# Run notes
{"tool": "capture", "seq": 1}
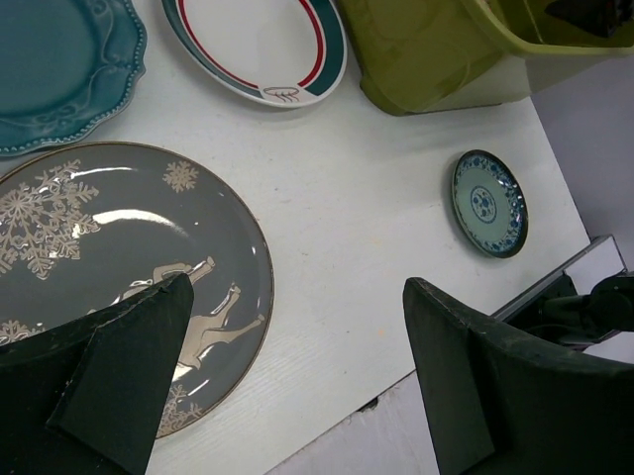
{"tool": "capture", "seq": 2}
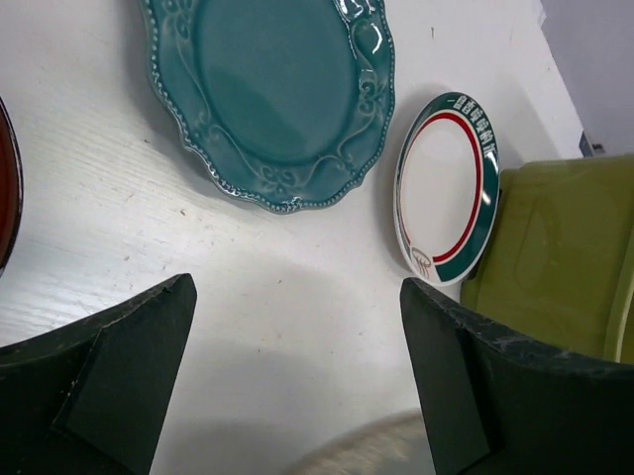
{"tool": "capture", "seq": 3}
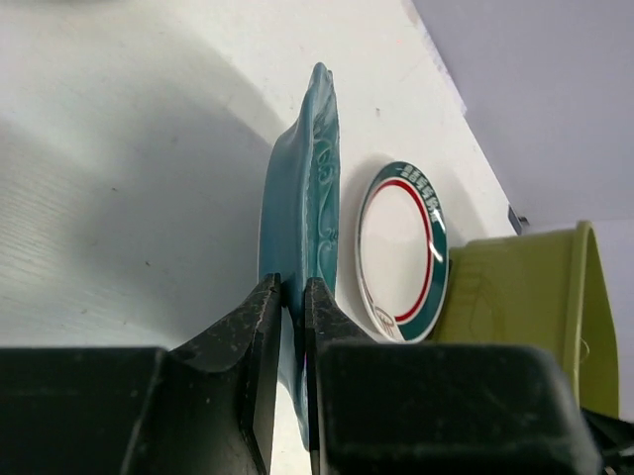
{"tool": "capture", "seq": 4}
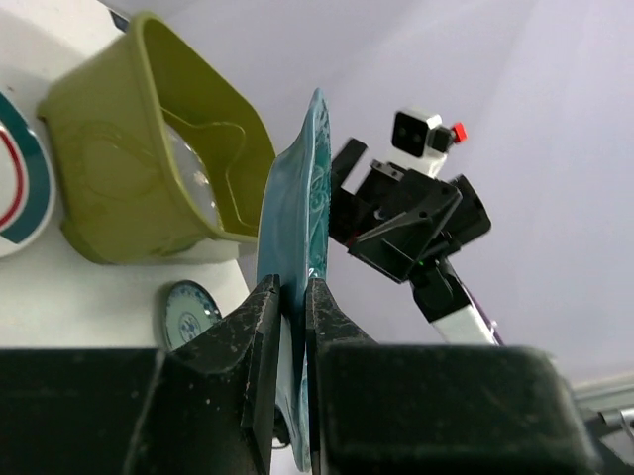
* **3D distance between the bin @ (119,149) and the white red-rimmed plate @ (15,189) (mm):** 108
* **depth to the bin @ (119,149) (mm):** 395
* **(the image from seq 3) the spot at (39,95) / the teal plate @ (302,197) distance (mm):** 161
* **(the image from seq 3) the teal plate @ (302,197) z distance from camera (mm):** 132
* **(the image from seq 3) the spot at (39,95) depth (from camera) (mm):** 196
